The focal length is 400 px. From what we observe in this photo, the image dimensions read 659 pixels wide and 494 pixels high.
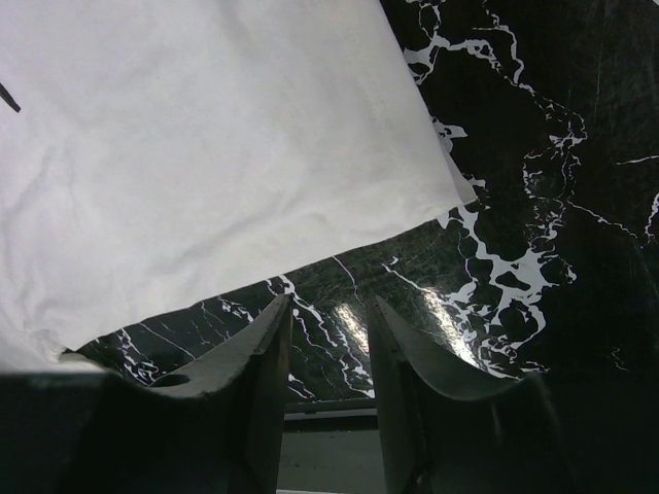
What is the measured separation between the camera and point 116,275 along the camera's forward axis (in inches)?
11.84

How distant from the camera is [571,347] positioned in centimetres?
22.9

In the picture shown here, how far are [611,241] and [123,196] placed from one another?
0.265 m

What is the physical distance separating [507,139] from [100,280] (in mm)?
299

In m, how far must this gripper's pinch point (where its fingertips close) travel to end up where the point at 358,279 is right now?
0.093

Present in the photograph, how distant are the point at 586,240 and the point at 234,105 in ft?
0.576

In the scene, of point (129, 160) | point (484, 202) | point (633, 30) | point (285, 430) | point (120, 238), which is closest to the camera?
point (633, 30)

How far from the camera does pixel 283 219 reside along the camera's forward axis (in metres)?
0.223

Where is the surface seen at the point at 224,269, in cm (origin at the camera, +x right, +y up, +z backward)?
(-7.1, -1.2, -26.3)

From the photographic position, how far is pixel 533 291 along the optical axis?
0.695ft

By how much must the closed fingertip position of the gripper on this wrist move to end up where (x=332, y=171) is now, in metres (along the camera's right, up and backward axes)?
(0.001, 0.058, -0.047)

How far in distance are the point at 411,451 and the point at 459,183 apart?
0.446ft

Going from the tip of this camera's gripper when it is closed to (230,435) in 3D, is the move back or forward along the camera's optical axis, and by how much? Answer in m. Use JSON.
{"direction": "back", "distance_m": 0.088}

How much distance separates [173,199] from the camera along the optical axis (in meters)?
0.236

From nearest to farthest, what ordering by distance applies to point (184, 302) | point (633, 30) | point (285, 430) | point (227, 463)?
point (227, 463) < point (633, 30) < point (184, 302) < point (285, 430)

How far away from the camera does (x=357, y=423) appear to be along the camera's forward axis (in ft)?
1.146

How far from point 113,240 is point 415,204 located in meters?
0.208

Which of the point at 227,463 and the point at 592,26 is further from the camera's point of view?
the point at 592,26

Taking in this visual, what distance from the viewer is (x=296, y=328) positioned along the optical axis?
0.942ft

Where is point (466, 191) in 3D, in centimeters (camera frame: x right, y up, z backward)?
(6.0, 2.7, -18.3)

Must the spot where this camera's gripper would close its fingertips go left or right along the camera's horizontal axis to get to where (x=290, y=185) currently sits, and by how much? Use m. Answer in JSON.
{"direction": "left", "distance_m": 0.020}

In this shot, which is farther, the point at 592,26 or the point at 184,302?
the point at 184,302

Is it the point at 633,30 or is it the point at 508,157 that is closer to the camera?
the point at 633,30

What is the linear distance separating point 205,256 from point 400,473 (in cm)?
20.7

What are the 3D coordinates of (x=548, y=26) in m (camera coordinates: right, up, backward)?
(0.075, 0.079, -0.139)

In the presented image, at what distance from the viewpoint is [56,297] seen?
344mm

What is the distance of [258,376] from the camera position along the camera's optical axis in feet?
0.269
